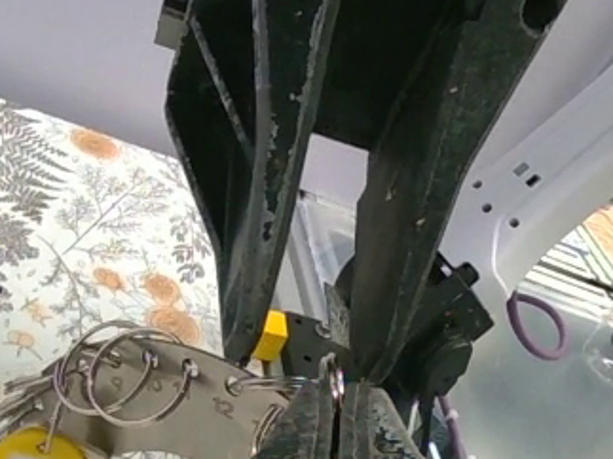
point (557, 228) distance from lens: 46.0 cm.
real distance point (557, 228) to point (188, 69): 31.6 cm.
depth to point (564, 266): 100.9 cm.
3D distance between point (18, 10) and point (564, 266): 68.0 cm.
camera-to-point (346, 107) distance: 20.1 cm.
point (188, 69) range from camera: 19.7 cm.
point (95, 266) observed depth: 57.2 cm.
